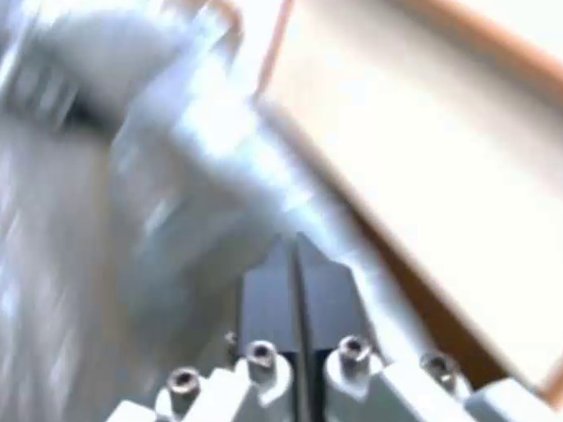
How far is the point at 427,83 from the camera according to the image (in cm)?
37.4

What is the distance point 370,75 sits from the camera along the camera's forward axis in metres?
0.418

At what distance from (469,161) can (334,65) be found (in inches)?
6.59

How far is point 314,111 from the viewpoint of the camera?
0.480 meters

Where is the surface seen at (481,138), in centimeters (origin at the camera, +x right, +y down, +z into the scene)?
(16.7, -4.5, 34.4)

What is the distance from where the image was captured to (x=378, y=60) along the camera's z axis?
16.10 inches

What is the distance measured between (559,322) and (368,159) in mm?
199

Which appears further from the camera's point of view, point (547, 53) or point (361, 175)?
point (361, 175)

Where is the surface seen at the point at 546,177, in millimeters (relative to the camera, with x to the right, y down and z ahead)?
(200, -19, 312)

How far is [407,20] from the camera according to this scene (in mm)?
382

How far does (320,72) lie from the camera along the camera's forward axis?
46.7 cm

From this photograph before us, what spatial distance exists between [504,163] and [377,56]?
14.4cm

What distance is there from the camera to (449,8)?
34.6cm

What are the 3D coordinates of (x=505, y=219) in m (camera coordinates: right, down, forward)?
(0.183, 0.005, 0.336)

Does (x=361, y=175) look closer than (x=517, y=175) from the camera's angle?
No

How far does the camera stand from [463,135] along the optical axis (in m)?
0.355

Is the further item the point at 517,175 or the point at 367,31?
the point at 367,31

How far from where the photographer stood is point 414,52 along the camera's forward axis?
38.0cm

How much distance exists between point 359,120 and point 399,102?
1.93 inches

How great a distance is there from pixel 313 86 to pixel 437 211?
18.3 cm

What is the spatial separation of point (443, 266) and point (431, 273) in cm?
1.4
